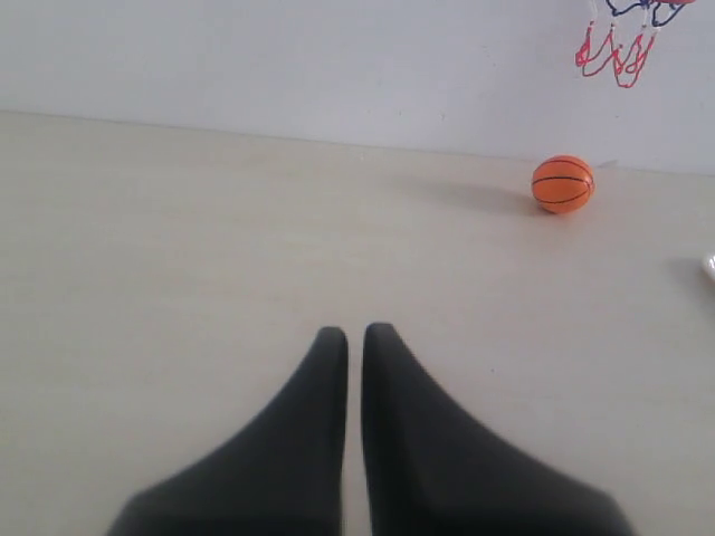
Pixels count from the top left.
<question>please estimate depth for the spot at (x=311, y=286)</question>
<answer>about 44.2 centimetres</answer>
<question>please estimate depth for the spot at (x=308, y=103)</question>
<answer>about 67.4 centimetres</answer>
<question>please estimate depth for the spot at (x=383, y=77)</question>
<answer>about 65.1 centimetres</answer>
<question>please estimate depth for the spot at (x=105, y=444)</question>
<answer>about 31.0 centimetres</answer>
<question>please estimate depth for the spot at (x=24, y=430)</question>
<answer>about 31.3 centimetres</answer>
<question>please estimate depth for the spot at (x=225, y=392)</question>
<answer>about 34.6 centimetres</answer>
